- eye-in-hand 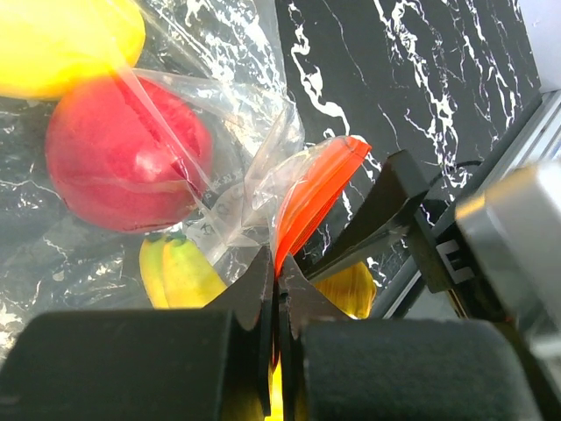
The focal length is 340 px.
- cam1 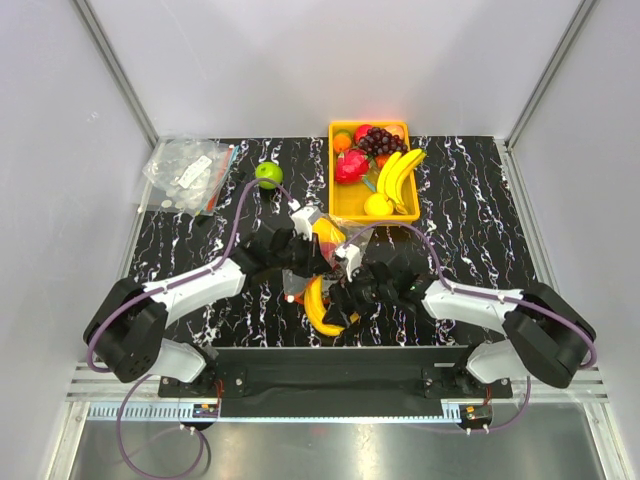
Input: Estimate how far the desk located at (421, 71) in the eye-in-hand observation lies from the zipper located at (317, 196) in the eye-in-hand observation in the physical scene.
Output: Close to 0.291m.
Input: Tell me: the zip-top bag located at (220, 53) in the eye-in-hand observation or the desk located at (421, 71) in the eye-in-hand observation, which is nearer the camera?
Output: Looks like the zip-top bag.
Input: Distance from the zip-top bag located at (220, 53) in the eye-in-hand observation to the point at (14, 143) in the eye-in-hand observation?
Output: Roughly 0.139m in a straight line.
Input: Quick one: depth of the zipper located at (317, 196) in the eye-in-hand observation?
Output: That's 0.146m.
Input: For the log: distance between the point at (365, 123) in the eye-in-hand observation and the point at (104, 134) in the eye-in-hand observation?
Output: 0.234m or so.
